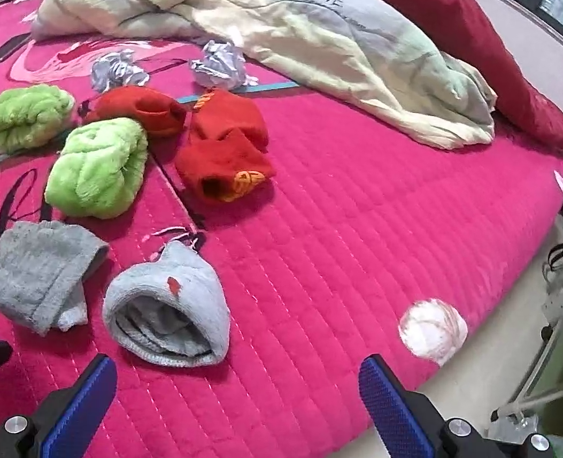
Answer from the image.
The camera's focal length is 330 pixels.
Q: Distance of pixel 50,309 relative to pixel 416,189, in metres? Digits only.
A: 0.320
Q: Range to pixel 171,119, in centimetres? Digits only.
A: 25.1
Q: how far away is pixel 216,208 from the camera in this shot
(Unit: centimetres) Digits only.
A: 23.7
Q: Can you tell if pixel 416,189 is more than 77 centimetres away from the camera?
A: No
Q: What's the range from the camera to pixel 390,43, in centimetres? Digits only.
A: 33.8
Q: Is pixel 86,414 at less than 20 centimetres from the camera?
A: Yes
